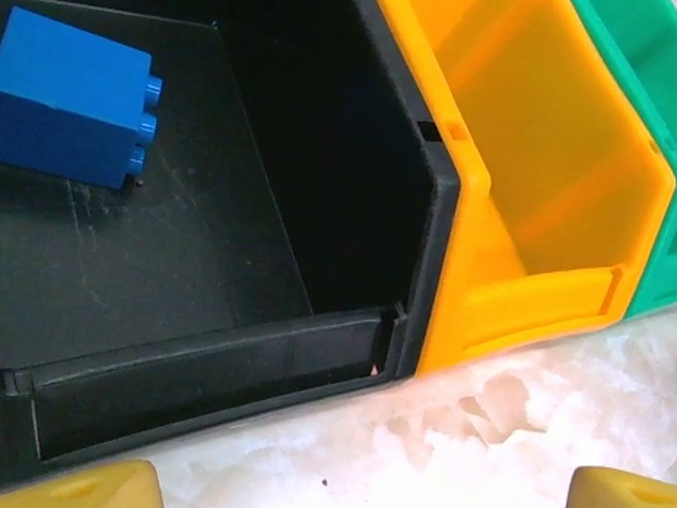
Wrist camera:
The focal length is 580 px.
**How far into the scene is pixel (x=273, y=437), counting from the camera?
1) 39 centimetres
2) 85 centimetres
3) 187 centimetres
4) 18 centimetres**
4)

**I need to know which is nearer the camera, pixel (x=603, y=292) or pixel (x=394, y=79).
1) pixel (x=603, y=292)
2) pixel (x=394, y=79)**
2)

**Let me know the depth of pixel (x=578, y=66).
1) 25 centimetres
2) 43 centimetres
3) 8 centimetres
4) 14 centimetres**
1)

**i need the depth for pixel (x=635, y=174)
1) 23 centimetres
2) 77 centimetres
3) 42 centimetres
4) 12 centimetres**
1)

**Can you tell how far pixel (x=251, y=13) is from the camera?
1) 22 centimetres
2) 40 centimetres
3) 13 centimetres
4) 71 centimetres**
1)

**distance from camera to pixel (x=247, y=183)?
1) 13 centimetres
2) 22 centimetres
3) 5 centimetres
4) 8 centimetres**
2)

